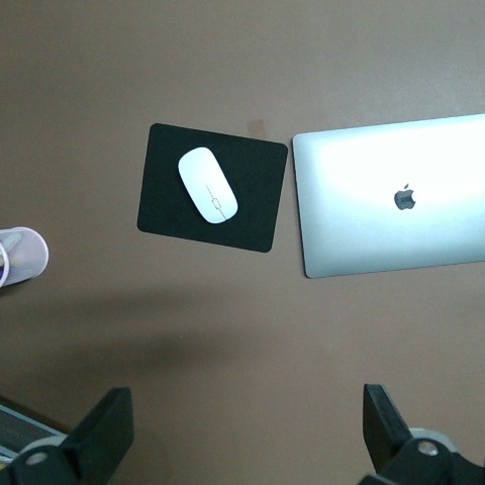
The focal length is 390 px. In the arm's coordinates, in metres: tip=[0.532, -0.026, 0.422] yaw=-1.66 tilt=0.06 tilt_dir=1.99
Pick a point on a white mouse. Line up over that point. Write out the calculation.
White mouse: pixel (209, 191)
Spot straight below the gripper: (282, 255)
Offset right in the image ≈ -0.100 m
Offset up in the image ≈ 0.096 m
Image right, in the arm's axes = (cos(yaw), sin(yaw)) = (cos(-1.66), sin(-1.66)) = (-0.089, -0.996)
Image up, in the arm's axes = (-sin(yaw), cos(yaw)) = (0.996, -0.089)
Move = offset right × image right + offset up × image up = -0.100 × (-0.089, -0.996) + 0.096 × (0.996, -0.089) = (0.105, 0.091) m
Goal = tip + move = (0.532, -0.026) + (0.105, 0.091) = (0.637, 0.065) m
Length of the move = √(0.105² + 0.091²) = 0.139 m
Lined up before moving (within 0.02 m)? 0.139 ≥ 0.02, so no
